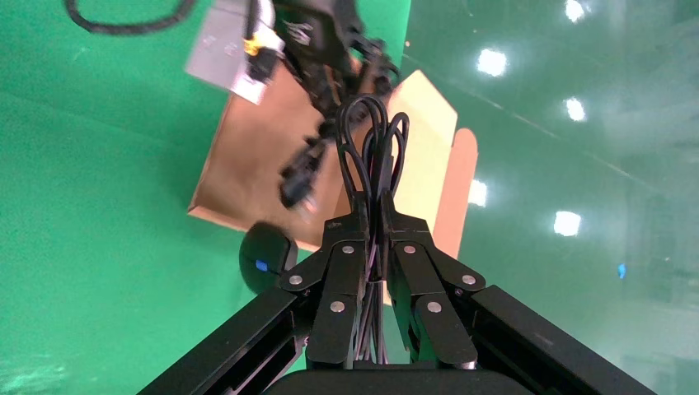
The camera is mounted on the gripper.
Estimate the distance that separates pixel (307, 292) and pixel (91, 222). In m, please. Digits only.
0.330
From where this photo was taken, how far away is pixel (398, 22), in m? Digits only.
0.541
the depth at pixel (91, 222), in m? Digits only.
0.336
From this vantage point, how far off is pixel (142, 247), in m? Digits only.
0.355
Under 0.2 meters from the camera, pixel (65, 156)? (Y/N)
N
